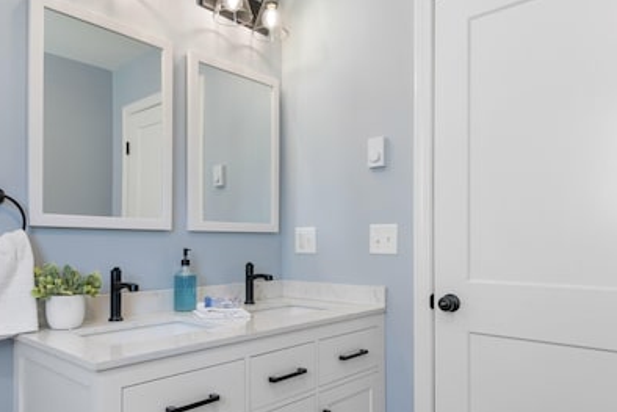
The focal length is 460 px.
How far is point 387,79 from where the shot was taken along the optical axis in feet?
6.37

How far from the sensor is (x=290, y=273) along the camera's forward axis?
2.19 m

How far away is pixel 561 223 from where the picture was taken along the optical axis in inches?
60.6

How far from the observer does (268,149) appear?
2.20m

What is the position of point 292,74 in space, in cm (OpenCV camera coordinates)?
(-9, -63, 227)

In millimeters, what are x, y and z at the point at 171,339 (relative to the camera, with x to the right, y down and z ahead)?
(-360, 348, 1132)

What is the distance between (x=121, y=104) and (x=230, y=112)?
20.8 inches

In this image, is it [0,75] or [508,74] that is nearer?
[0,75]

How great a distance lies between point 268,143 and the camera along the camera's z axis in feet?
7.23

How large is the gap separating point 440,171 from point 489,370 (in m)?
0.73

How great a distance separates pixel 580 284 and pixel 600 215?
22 centimetres

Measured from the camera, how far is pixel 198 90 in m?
1.87

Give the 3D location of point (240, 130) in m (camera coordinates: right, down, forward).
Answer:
(-0.32, -0.33, 2.07)

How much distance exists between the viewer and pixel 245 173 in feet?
6.80

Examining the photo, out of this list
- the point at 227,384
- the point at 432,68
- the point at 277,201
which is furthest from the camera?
the point at 277,201

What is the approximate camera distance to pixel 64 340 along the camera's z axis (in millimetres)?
1129

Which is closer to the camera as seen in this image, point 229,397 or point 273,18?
point 229,397

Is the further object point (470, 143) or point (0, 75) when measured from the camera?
point (470, 143)

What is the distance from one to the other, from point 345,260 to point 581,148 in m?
0.92

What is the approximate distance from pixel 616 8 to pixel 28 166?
1.82m

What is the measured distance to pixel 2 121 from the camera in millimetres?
1288

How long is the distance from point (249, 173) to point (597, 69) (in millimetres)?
1296

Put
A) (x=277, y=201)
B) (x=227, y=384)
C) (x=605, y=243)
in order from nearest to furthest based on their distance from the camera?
(x=227, y=384) < (x=605, y=243) < (x=277, y=201)
